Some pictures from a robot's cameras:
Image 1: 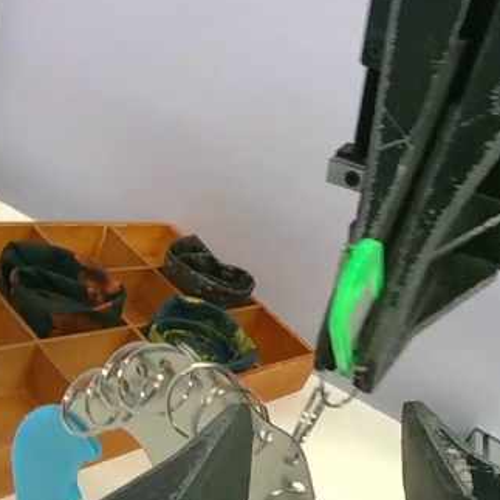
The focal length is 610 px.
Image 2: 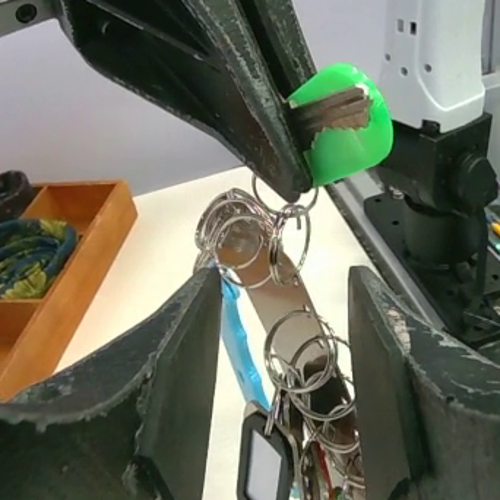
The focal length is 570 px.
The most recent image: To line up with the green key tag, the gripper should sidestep right.
